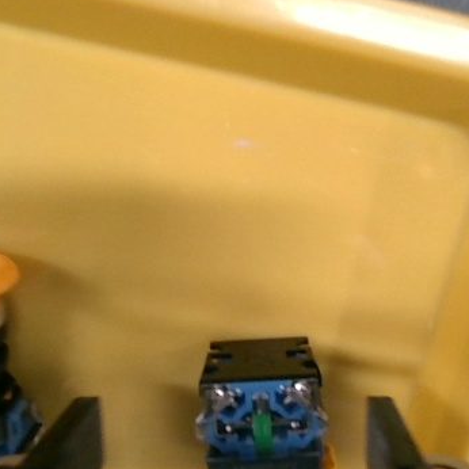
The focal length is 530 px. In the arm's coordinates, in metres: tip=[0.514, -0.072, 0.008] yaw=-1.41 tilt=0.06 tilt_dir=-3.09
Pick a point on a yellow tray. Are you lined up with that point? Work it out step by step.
Yellow tray: pixel (209, 147)
Going straight down, the gripper lands at: (222, 427)
Offset right in the image ≈ -0.003 m
Offset up in the image ≈ 0.087 m
Image right, in the arm's axes = (cos(yaw), sin(yaw)) = (cos(-1.41), sin(-1.41)) = (0.160, -0.987)
Image up, in the arm's axes = (-sin(yaw), cos(yaw)) = (0.987, 0.160)
Move = offset right × image right + offset up × image up = -0.003 × (0.160, -0.987) + 0.087 × (0.987, 0.160) = (0.085, 0.017) m
Target = tip + move = (0.514, -0.072) + (0.085, 0.017) = (0.599, -0.055) m
Distance to move = √(0.085² + 0.017²) = 0.087 m
Lined up (within 0.02 m)? 0.087 ≥ 0.02, so no
